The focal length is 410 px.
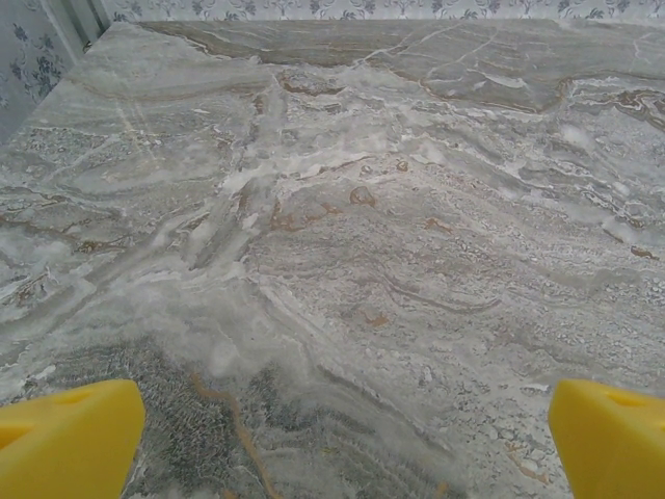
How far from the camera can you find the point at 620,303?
178mm

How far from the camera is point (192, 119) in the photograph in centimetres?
27.2

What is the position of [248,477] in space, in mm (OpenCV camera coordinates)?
(-28, 79, 140)

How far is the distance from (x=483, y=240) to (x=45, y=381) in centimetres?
20.3

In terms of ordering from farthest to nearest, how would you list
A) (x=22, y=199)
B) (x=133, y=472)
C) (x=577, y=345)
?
(x=22, y=199) → (x=577, y=345) → (x=133, y=472)

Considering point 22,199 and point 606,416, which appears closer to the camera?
point 606,416

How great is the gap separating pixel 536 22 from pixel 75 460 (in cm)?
42.7

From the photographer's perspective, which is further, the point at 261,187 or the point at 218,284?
the point at 261,187

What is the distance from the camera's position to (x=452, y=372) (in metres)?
0.161

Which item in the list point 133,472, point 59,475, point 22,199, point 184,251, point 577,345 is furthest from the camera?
point 22,199

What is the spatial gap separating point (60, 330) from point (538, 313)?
0.685 feet

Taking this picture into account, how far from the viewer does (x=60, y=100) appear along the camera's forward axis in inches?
11.45

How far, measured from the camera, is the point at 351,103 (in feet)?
0.913

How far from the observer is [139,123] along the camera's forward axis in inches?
10.67

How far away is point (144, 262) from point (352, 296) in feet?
0.337

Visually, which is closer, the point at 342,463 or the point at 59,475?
the point at 59,475

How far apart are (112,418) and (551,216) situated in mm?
211

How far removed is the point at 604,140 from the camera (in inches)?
9.77

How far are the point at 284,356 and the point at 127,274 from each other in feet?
0.291

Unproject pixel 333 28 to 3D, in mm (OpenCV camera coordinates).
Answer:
(2, -191, 350)

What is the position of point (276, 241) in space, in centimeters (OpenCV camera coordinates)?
(-2.7, -0.4, 20.4)

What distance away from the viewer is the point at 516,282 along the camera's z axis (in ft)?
0.612

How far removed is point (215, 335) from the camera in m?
0.173
